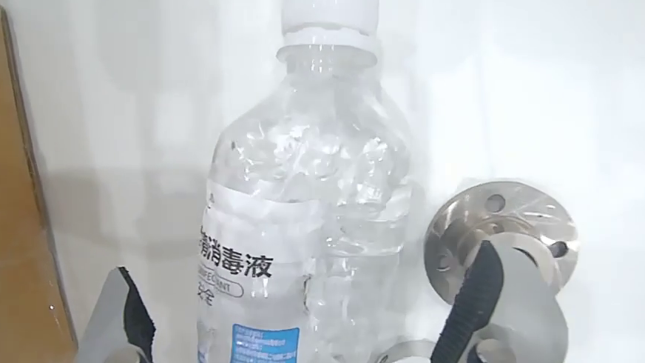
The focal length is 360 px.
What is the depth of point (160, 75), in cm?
15.8
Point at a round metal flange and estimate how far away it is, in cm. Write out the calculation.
Location: (512, 213)
Opposite edges: (425, 248), (575, 229)
Apparent size = √((575 - 425)² + (248 - 229)²) = 151 px
Actual size ≈ 5.7 cm
Distance = focal length × actual size / apparent size = 360 × 5.7 / 151 = 13.6 cm
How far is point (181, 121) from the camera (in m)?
0.163
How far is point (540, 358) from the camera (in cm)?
7.6
